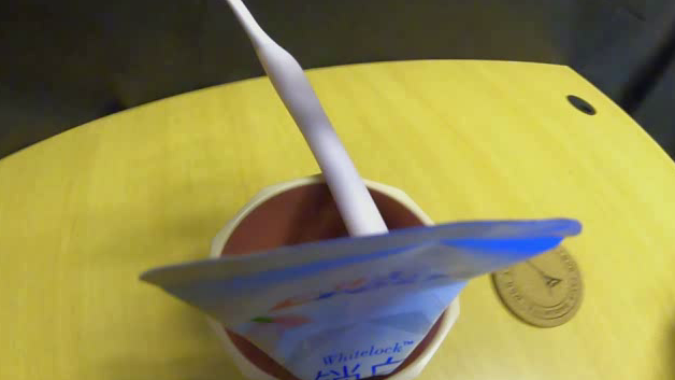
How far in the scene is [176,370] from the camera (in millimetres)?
173

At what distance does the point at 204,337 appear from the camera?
192 mm

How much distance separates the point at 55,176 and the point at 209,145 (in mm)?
184

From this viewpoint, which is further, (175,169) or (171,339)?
(175,169)

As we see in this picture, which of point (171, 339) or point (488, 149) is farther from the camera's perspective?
point (488, 149)

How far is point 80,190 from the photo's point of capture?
267 millimetres

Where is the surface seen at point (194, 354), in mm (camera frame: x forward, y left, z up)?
(183, 93, -116)

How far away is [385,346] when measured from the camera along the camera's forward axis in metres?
0.068

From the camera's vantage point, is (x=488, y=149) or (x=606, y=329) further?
(x=488, y=149)

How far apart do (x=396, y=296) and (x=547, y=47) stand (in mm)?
577

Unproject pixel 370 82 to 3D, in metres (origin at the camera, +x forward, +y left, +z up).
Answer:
(0.386, -0.038, 0.144)

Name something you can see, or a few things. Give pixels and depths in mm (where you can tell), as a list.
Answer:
- toothpaste [353,287]
- desk [79,304]: 193 mm
- toothbrush [293,83]
- coaster [537,285]: 225 mm

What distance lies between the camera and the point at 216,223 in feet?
0.828

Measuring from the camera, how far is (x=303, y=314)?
0.188 feet

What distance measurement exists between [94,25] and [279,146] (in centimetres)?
22.9

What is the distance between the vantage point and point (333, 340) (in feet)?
0.208

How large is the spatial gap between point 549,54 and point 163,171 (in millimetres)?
587

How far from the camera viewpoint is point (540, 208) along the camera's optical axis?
0.280 m
